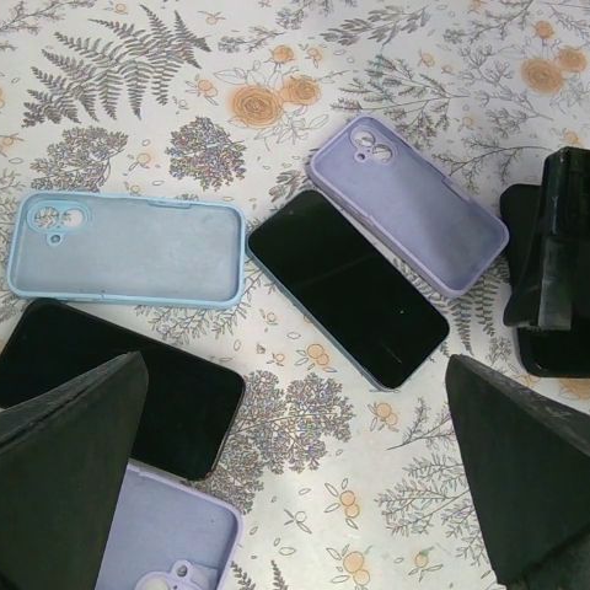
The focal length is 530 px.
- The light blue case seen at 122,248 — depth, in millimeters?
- That's 358 millimeters.
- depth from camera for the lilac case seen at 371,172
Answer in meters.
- It's about 0.407 meters away.
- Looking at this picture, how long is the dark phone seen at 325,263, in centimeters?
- Best guess, 14.4 centimeters.
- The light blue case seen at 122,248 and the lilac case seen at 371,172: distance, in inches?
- Close to 7.6 inches.
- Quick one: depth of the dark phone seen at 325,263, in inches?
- It's roughly 14.6 inches from the lens.
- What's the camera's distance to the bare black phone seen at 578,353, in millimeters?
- It's about 375 millimeters away.
